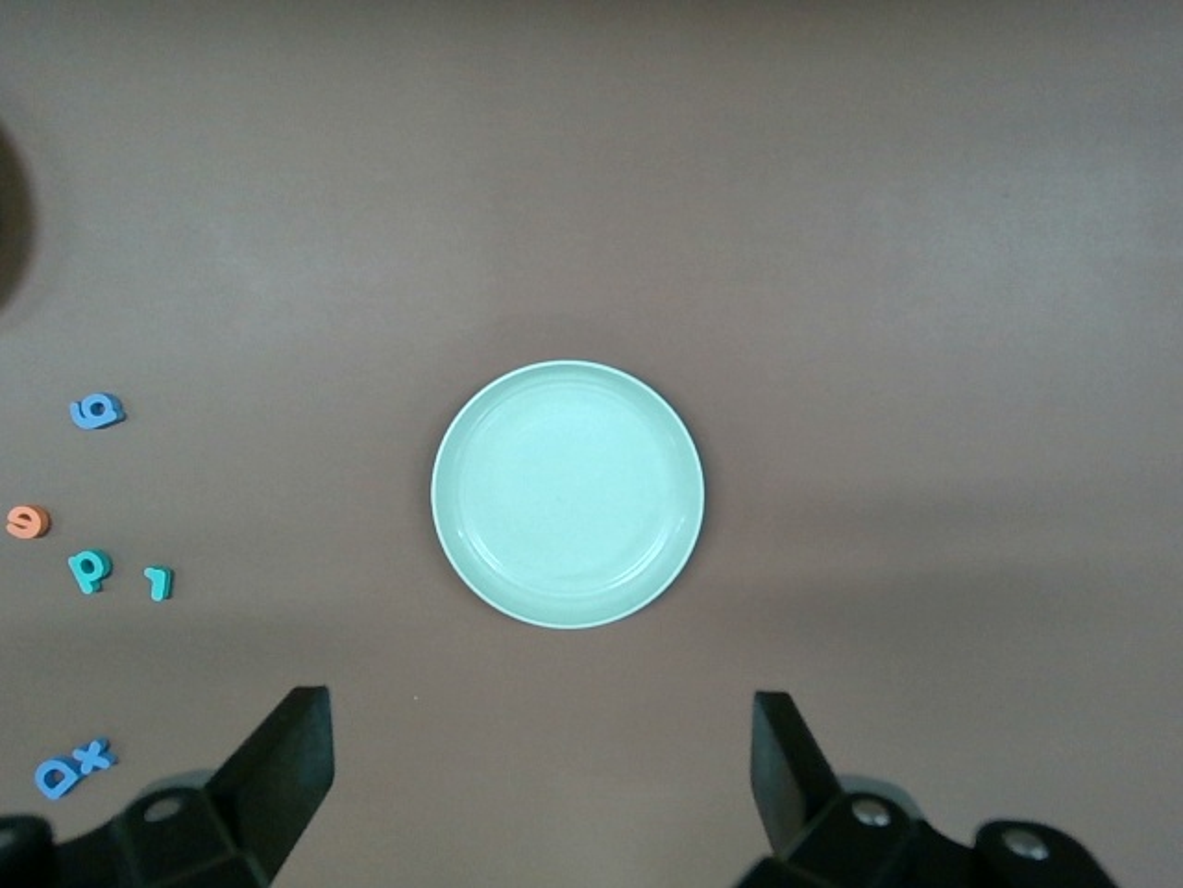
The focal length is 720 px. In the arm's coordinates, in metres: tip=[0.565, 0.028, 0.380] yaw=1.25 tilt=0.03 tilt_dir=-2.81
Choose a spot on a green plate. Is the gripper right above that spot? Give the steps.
Green plate: at (568, 494)
Going straight down, the gripper lands at: (585, 479)
Gap right in the image: about -0.014 m
Gap up in the image: about -0.012 m
Image right, in the arm's axes = (cos(yaw), sin(yaw)) = (cos(1.25), sin(1.25)) = (0.315, 0.949)
Image up, in the arm's axes = (-sin(yaw), cos(yaw)) = (-0.949, 0.315)
Move = gap right * image right + gap up * image up = -0.014 * (0.315, 0.949) + (-0.012) * (-0.949, 0.315) = (0.007, -0.017) m
Target = tip + move = (0.565, 0.028) + (0.007, -0.017) = (0.572, 0.011) m
Length of the move = sqrt(0.007^2 + (-0.017)^2) = 0.018 m
Lined up (within 0.02 m)? 0.018 < 0.02, so yes
